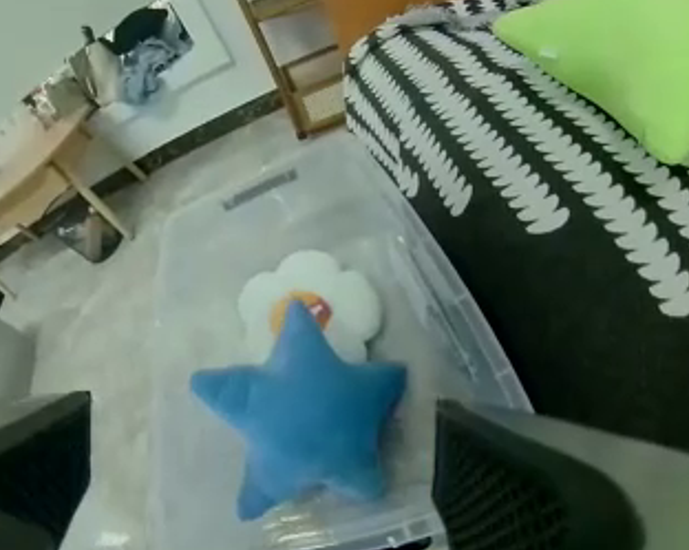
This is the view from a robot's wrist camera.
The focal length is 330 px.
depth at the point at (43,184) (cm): 80.9
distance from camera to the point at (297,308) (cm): 60.6
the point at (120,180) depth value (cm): 133.4
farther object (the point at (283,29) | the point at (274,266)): point at (283,29)
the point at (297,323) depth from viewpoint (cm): 58.9
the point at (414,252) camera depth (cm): 50.8
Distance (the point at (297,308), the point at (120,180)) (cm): 133.4
